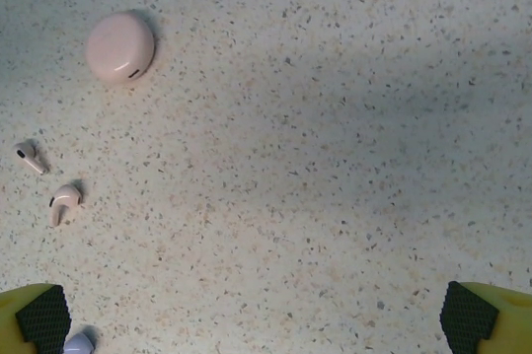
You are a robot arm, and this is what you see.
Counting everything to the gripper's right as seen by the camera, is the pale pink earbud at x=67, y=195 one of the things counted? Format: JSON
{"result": "no"}

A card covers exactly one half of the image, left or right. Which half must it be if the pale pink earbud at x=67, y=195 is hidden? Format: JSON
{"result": "left"}

